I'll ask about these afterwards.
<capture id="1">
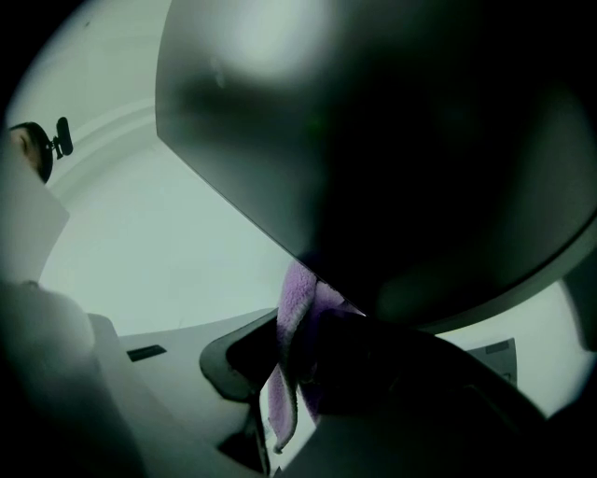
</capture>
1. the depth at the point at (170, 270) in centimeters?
57.2
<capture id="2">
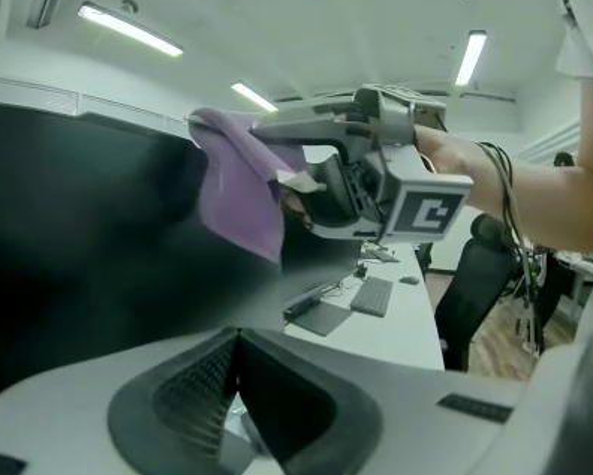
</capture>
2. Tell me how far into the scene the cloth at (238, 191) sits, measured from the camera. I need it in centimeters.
17.6
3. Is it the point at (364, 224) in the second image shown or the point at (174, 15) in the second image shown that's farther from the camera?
point at (174, 15) in the second image shown
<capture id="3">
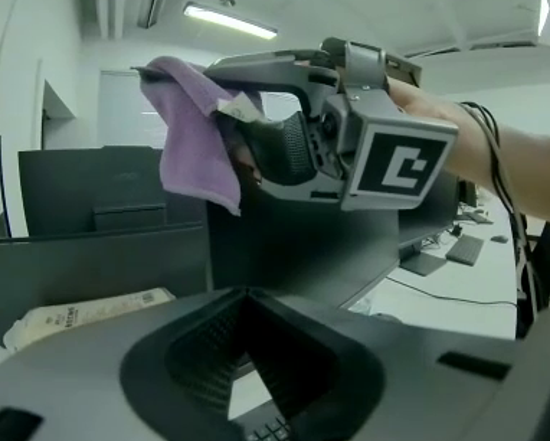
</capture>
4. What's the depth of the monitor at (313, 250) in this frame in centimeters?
33.4
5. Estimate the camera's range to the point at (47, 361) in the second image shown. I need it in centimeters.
8.1
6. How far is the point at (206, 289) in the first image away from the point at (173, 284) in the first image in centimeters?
18.1
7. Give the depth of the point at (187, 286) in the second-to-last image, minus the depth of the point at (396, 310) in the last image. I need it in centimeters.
-38.0
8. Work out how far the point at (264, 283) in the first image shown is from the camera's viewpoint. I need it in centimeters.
72.9
